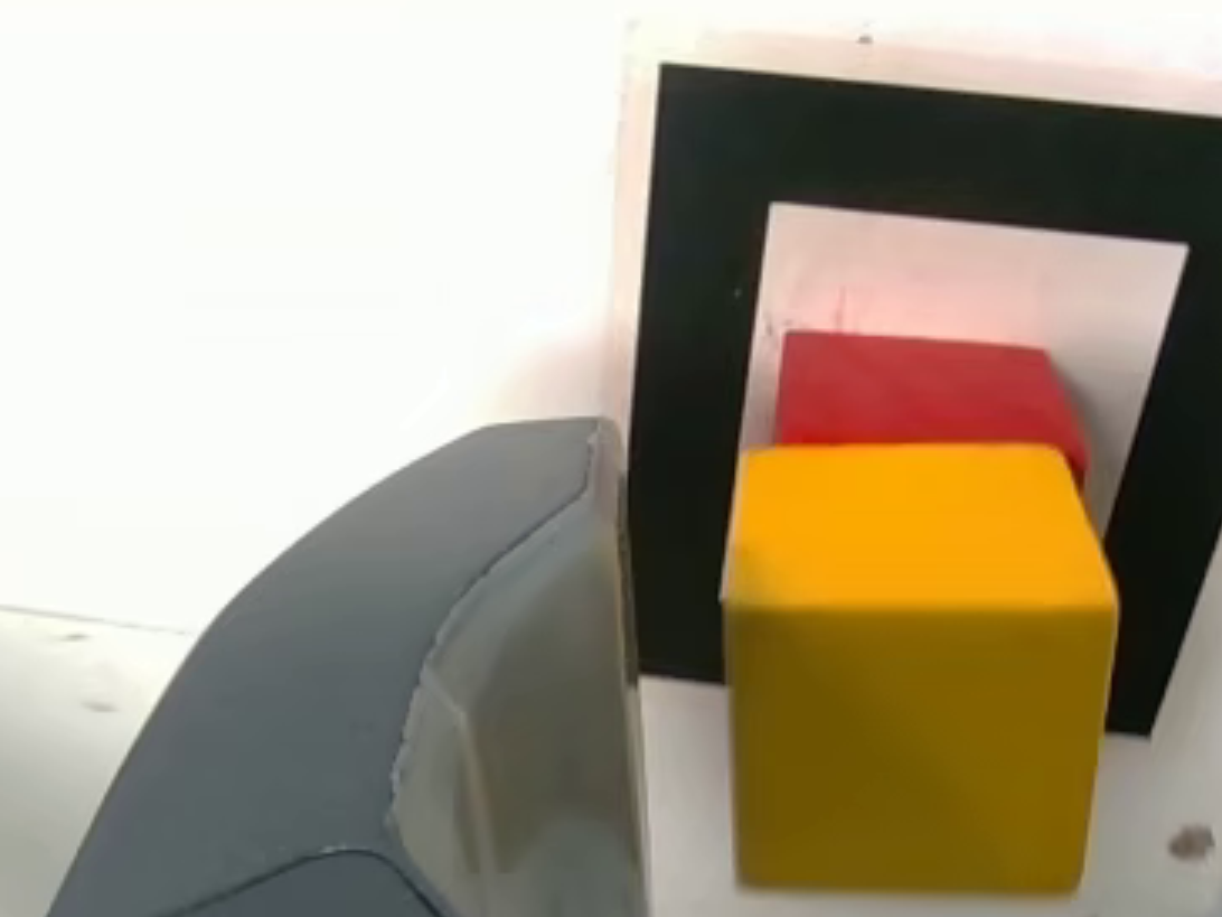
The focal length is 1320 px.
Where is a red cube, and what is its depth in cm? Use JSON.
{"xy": [851, 391], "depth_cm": 18.7}
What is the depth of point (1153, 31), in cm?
17.7
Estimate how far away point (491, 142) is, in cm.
19.6
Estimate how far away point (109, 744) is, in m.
0.27
